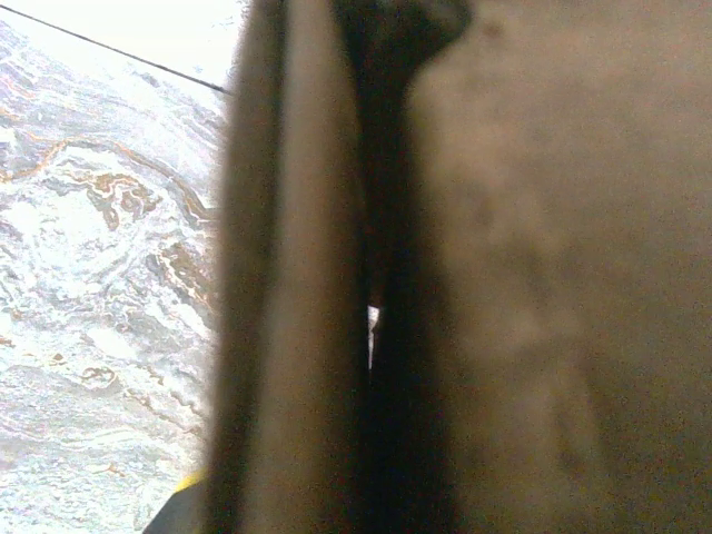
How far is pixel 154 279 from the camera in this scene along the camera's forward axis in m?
0.363

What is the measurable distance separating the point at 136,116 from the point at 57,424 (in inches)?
10.08

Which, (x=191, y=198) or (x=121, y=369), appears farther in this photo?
(x=191, y=198)

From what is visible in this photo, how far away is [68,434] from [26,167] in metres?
0.201

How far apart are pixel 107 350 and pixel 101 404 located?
0.039 m

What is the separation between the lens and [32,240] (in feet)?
1.049

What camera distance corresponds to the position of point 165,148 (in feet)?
1.278

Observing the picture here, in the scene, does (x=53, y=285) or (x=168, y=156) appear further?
(x=168, y=156)

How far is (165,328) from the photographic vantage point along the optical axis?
360 mm

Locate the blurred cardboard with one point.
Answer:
(534,278)

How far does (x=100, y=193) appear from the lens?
1.156 feet

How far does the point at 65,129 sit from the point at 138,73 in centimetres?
8.5

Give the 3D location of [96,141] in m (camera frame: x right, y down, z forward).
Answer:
(-0.220, -0.104, 0.358)

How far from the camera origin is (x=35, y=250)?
31.9 centimetres

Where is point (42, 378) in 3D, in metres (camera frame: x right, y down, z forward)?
(-0.226, 0.079, 0.307)

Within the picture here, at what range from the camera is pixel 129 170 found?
368 mm

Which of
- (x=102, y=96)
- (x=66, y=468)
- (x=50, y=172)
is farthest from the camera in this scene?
(x=102, y=96)

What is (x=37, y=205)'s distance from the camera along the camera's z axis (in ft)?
1.068
